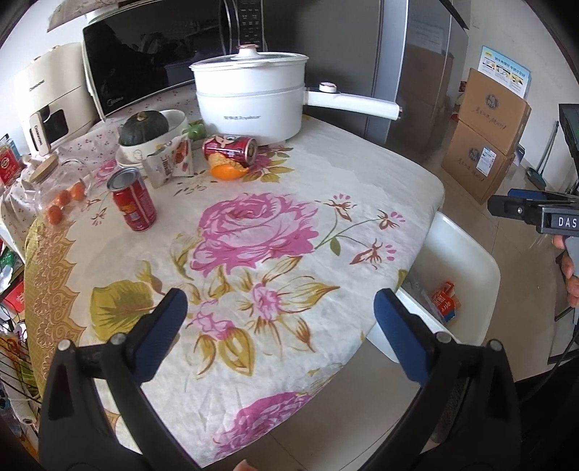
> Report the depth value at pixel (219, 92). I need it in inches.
12.6
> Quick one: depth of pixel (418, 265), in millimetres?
464
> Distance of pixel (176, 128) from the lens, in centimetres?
34.5
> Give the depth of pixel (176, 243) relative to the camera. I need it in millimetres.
273
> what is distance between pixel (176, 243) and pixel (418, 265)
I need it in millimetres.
517
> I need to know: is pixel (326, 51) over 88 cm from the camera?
no
